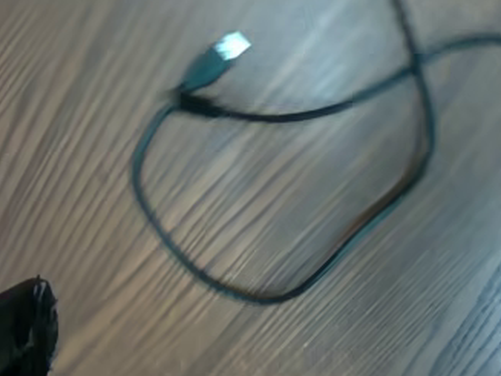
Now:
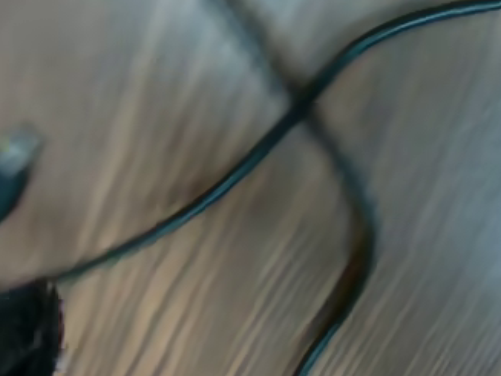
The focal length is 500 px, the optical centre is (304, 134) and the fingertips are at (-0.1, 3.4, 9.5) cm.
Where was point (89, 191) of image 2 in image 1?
[267, 82]
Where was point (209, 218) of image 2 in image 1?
[332, 121]
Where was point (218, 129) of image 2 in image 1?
[356, 70]
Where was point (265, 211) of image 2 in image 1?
[366, 128]
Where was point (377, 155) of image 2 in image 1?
[446, 109]
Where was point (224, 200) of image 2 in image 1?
[347, 112]
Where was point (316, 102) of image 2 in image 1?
[422, 66]
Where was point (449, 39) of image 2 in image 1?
out of view
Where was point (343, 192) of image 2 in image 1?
[419, 125]
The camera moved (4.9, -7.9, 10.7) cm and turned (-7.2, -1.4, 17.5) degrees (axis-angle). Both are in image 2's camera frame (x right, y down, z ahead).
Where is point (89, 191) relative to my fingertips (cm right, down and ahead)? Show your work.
Same point in image 1: (267, 82)
Lens distortion: small
Corrected for the turn = (267, 82) rotated by (7.2, 1.4, -17.5) degrees = (255, 31)
Disparity in x = 255 - 89 = 166 px
Pixels from centre = 255 - 304 = -49 px
Depth = (focal length * move right - pixels from centre * move ahead) / disparity = (500 * 4.9 - (-49) * 10.7) / 166 = (2450 - (-524.3)) / 166 = 2974.3 / 166 = 17.9 cm
Right of the camera = (x - centre x) * depth / focal length = (89 - 304) * 17.9 / 500 = -7.7 cm
Down from the camera = (y - centre y) * depth / focal length = (191 - 134) * 17.9 / 500 = 2.0 cm
Offset = (right, down, depth) - fingertips = (-7.7, 2.0, 17.9) - (-0.1, 3.4, 9.5) = (-7.6, -1.4, 8.4) cm
Between the fingers? no
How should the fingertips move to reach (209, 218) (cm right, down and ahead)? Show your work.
Same point in image 1: (332, 121)
Lens distortion: small
Corrected for the turn = (332, 121) rotated by (7.2, 1.4, -17.5) degrees = (330, 49)
Disparity in y = 49 - 218 = -169 px
Pixels from centre = 49 - 134 = -85 px
Depth = (focal length * move down - pixels from centre * move ahead) / disparity = (500 * (-7.9) - (-85) * 10.7) / (-169) = (-3950 - (-909.5)) / (-169) = -3040.5 / (-169) = 18.0 cm
Right of the camera = (x - centre x) * depth / focal length = (209 - 304) * 18.0 / 500 = -3.4 cm
Down from the camera = (y - centre y) * depth / focal length = (218 - 134) * 18.0 / 500 = 3.0 cm
Offset = (right, down, depth) - fingertips = (-3.4, 3.0, 18.0) - (-0.1, 3.4, 9.5) = (-3.3, -0.4, 8.5) cm
Between the fingers? no
